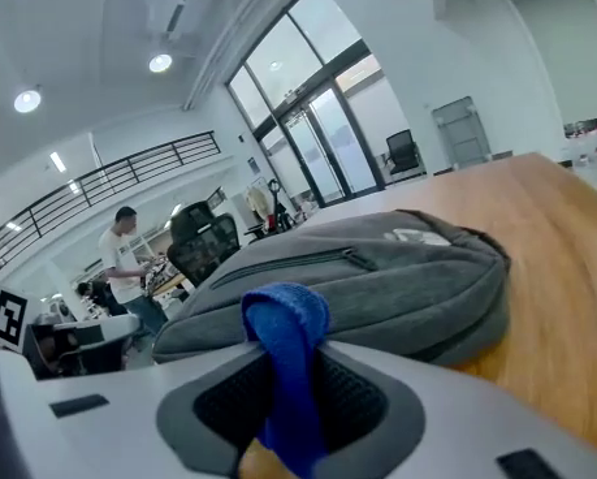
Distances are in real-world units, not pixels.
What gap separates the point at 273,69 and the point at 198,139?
3009 millimetres

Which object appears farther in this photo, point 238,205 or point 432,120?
point 238,205

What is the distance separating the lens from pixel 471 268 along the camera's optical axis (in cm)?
13.3

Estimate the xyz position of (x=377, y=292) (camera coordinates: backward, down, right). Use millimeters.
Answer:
(-147, 41, 63)

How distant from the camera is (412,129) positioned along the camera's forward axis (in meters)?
2.749

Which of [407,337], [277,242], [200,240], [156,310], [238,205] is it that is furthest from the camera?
[238,205]

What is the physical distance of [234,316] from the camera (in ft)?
0.592

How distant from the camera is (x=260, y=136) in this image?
500.8cm

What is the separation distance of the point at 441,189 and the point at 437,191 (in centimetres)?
1.8

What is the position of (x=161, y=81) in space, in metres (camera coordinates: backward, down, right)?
(-4.018, -4.592, -3.860)

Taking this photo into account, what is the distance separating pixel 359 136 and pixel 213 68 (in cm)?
410.0

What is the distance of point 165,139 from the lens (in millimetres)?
4554

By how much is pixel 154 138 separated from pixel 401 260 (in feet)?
21.266

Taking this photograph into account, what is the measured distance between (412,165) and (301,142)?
263.8 cm

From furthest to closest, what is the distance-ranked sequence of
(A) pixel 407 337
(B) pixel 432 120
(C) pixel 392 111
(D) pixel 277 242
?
(C) pixel 392 111 > (B) pixel 432 120 > (D) pixel 277 242 > (A) pixel 407 337

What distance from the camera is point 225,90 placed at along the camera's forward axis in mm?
4712

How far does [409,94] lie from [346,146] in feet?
5.300

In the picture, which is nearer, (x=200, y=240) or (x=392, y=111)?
(x=200, y=240)

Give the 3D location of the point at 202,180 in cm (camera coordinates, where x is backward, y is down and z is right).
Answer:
(-524.4, -174.2, -279.1)

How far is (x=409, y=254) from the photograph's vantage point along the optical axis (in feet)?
0.540

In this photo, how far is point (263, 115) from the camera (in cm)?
462.5

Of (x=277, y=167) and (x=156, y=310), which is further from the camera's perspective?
(x=277, y=167)

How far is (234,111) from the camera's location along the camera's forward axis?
4819 millimetres
